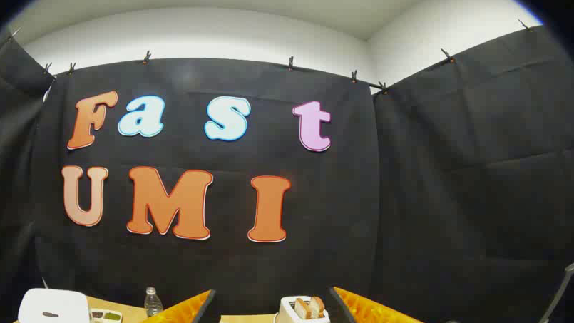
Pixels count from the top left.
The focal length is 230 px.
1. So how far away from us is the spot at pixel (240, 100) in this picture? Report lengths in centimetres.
approximately 99cm
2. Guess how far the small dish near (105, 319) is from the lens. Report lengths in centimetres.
approximately 41cm
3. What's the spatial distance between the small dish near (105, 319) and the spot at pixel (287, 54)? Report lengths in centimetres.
approximately 208cm
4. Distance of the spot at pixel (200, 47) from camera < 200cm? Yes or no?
yes
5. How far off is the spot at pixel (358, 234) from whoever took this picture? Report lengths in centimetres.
approximately 97cm
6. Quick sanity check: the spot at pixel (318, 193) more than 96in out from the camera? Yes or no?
no
